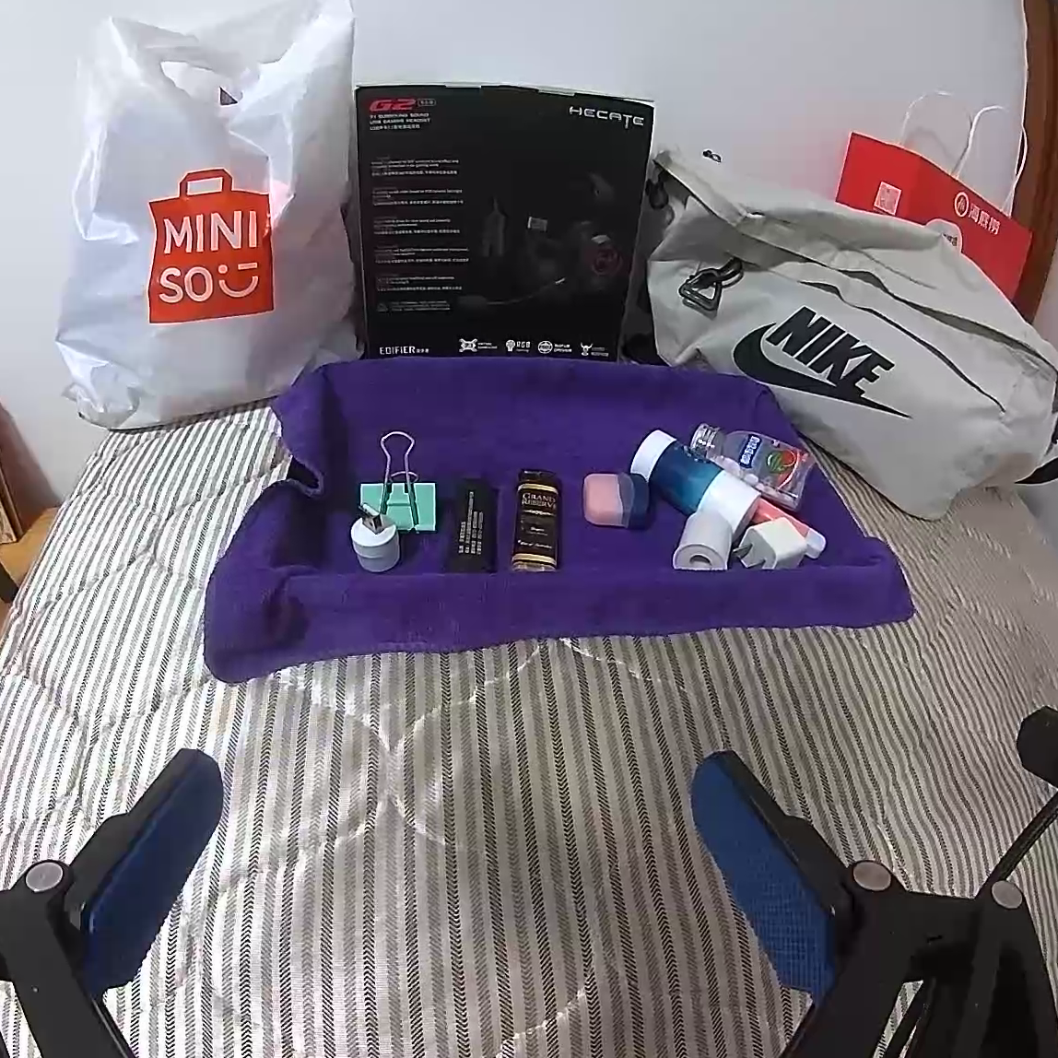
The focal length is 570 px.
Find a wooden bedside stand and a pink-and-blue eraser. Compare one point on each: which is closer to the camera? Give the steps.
Wooden bedside stand: at (18, 563), depth ≈ 54.3 cm
Pink-and-blue eraser: at (612, 500), depth ≈ 30.2 cm
Compare the depths: 30.2 < 54.3
Closer: pink-and-blue eraser
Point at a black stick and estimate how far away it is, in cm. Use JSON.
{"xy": [474, 525], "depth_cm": 29.5}
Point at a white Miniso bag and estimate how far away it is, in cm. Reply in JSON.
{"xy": [200, 230], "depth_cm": 27.2}
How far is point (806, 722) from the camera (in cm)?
23.5
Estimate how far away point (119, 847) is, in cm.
7.1
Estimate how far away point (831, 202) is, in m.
0.274
